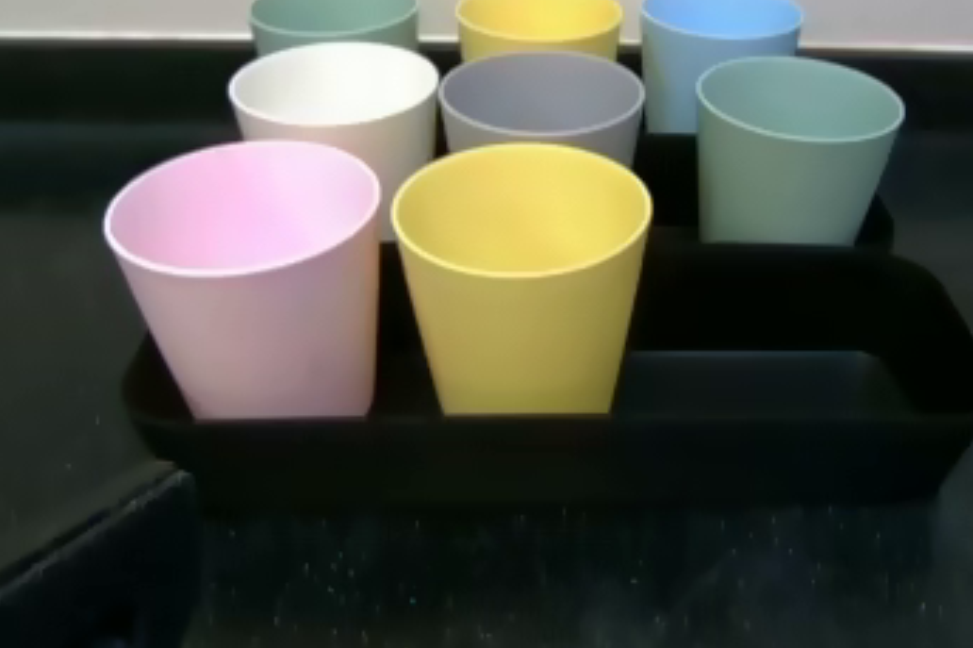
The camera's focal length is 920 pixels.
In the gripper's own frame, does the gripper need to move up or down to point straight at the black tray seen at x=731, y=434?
down

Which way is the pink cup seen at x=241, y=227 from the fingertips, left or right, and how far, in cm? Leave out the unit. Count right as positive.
-11.7

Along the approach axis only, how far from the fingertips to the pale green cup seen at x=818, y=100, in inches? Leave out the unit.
11.3

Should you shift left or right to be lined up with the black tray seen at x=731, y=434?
right

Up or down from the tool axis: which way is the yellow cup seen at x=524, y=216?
down

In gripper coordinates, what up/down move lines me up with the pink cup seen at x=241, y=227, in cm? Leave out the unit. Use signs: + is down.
4.2

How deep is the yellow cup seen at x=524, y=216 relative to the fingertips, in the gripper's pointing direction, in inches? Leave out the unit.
7.8

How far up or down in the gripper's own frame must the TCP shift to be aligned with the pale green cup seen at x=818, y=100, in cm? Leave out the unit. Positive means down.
3.3

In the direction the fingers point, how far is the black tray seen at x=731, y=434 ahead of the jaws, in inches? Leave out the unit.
5.6

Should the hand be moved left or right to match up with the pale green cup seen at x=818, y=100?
right

